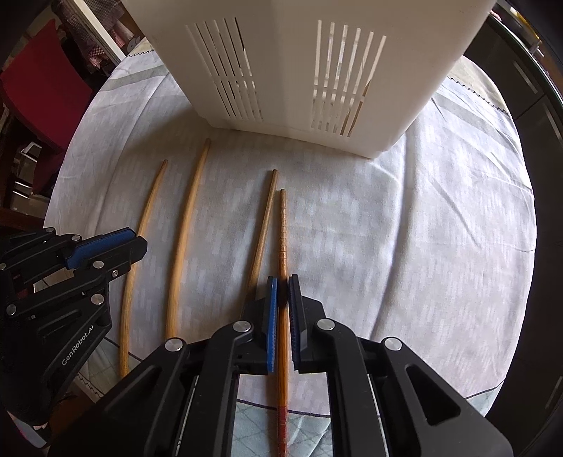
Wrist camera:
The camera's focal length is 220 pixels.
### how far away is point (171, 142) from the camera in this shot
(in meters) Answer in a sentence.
I'd estimate 0.149 m.

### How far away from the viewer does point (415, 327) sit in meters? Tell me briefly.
Maybe 0.117 m.

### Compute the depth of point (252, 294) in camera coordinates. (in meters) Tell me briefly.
0.129 m from the camera.

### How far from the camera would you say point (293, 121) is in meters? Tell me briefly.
Roughly 0.117 m from the viewpoint.

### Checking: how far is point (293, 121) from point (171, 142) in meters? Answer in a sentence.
My estimate is 0.101 m.

